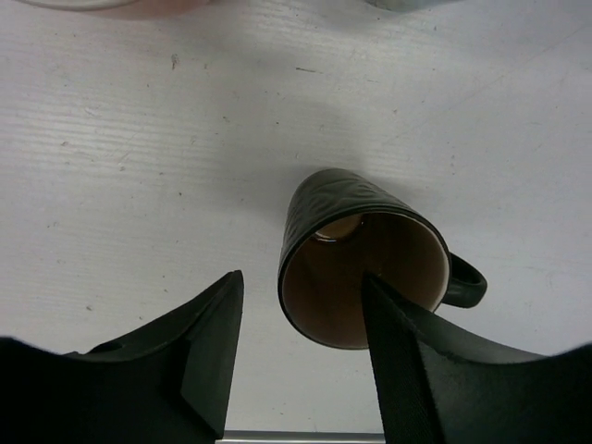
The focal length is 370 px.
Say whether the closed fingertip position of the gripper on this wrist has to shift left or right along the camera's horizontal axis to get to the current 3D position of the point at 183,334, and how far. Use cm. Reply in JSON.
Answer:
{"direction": "left", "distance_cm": 2.7}

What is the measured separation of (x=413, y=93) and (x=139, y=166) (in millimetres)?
150

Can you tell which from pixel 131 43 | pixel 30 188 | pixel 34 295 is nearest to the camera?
pixel 131 43

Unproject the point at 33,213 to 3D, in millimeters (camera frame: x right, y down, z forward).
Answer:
(-149, -8, 198)

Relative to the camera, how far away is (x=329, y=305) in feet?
0.553

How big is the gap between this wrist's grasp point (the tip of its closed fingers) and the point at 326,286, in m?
0.035

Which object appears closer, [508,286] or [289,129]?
[289,129]

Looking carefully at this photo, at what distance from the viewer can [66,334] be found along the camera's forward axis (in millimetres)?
235

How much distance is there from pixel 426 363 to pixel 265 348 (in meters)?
0.198

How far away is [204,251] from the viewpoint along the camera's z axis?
218 mm

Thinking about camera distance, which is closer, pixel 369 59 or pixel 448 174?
pixel 369 59

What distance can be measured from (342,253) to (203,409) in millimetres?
126

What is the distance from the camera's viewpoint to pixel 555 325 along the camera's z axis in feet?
0.886

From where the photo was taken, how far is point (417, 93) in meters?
0.189

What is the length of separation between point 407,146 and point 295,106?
6.5 centimetres

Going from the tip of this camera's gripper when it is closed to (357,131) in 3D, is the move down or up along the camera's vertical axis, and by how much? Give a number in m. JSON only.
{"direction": "up", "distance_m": 0.069}

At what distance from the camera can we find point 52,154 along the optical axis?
186 millimetres

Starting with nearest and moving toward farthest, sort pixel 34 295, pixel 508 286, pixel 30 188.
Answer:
pixel 30 188 < pixel 34 295 < pixel 508 286

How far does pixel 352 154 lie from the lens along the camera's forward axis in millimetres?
200

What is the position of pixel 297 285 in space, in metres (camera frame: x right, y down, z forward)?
(-0.003, 0.025, 0.161)

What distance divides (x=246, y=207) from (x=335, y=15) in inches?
4.23

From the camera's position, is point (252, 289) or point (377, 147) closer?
point (377, 147)

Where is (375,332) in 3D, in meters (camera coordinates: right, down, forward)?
(0.025, 0.036, 0.126)

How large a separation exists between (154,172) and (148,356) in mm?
147

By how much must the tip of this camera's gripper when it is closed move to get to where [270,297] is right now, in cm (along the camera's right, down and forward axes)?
(-2.0, 2.7, 8.7)

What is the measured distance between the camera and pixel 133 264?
8.56 inches

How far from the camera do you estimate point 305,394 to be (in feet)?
0.915
